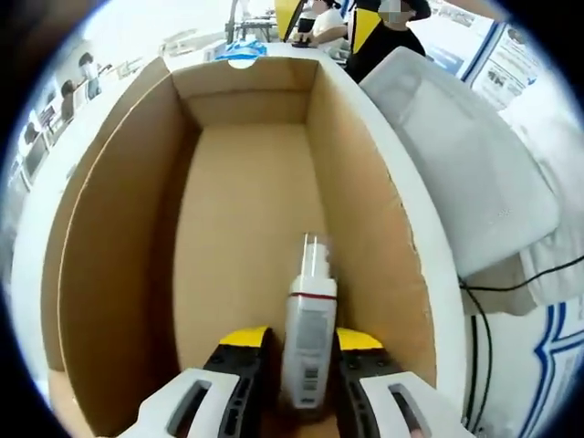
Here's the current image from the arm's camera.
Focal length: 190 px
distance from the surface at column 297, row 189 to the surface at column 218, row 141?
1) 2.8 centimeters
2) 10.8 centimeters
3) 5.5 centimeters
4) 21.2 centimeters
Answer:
2
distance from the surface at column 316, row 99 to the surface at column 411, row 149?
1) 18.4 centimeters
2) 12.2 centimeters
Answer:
1
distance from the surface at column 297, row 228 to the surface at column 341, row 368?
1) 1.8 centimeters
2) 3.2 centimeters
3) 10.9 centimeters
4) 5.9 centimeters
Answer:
3
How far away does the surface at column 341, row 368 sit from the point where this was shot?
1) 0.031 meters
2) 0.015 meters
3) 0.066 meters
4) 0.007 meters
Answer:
3
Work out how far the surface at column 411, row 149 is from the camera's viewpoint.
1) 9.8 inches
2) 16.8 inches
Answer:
1
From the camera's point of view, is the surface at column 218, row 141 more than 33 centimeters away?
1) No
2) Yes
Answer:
1
